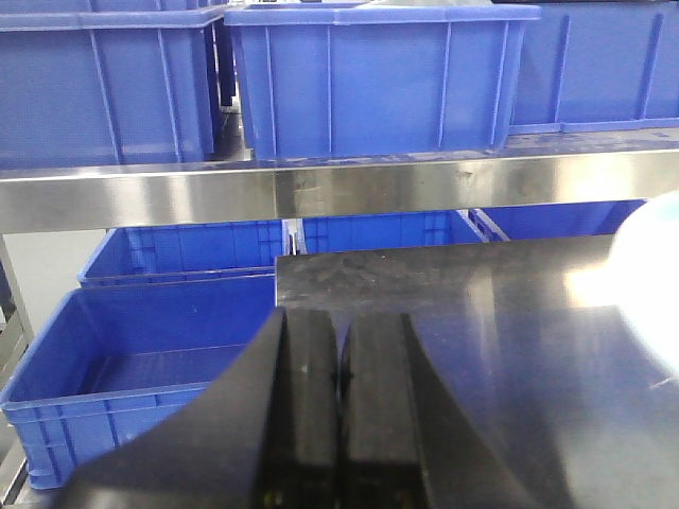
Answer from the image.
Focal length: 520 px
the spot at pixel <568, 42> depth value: 708 millimeters.
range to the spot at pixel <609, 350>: 432 millimeters.
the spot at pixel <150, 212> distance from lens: 562 millimeters.
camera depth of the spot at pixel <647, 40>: 717 millimeters.
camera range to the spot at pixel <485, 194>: 595 millimeters.
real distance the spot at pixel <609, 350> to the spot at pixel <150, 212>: 456 millimeters.
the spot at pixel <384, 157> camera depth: 613 millimeters.
